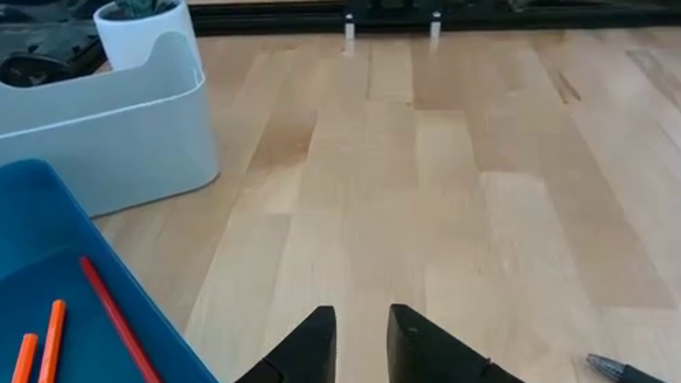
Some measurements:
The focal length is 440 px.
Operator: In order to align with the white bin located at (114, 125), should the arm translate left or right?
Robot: My answer: left.
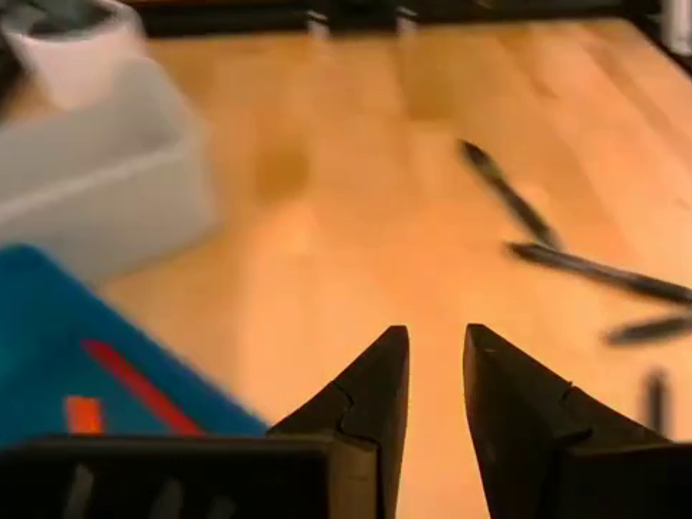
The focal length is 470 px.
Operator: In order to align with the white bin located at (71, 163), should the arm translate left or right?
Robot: My answer: left.
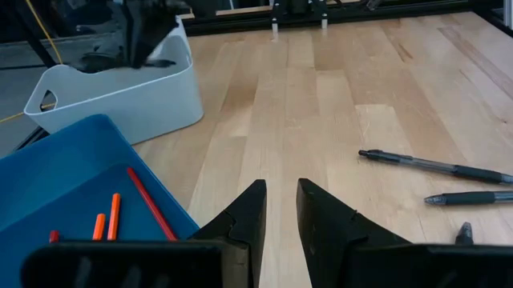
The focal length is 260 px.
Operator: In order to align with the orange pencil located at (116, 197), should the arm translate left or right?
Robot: My answer: left.
